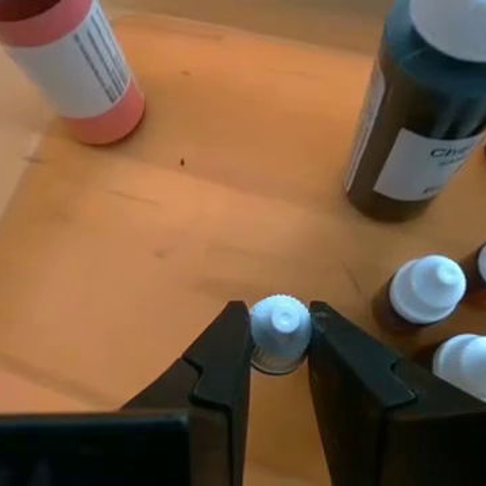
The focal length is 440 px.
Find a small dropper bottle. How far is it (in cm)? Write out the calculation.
Pixel: (280, 331)
Edge pixels: (280, 294), (280, 374)
Size in the image = 374 − 294 = 80 px
Actual size ≈ 1.9 cm
Distance = focal length × actual size ÷ size in the image = 440 × 1.9 ÷ 80 = 10.4 cm
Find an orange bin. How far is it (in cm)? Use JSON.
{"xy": [72, 257], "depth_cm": 16.8}
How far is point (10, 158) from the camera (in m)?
0.18
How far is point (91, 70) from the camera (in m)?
0.14
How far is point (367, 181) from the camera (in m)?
0.14
